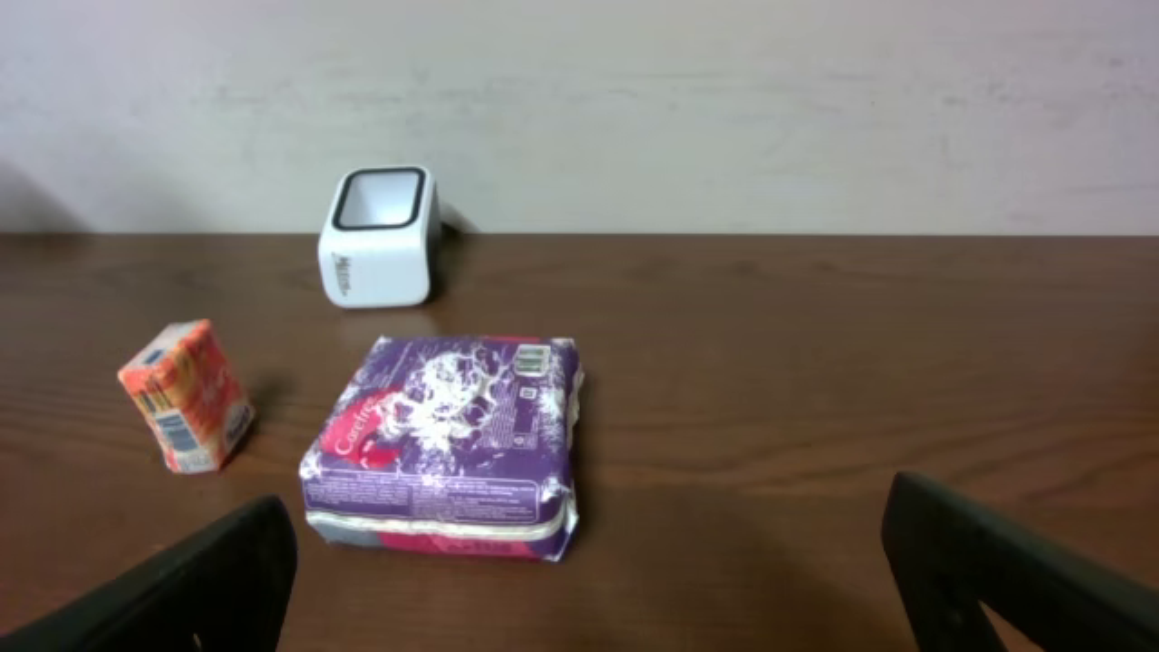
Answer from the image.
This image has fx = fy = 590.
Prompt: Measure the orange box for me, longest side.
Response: 0.080 m or so.

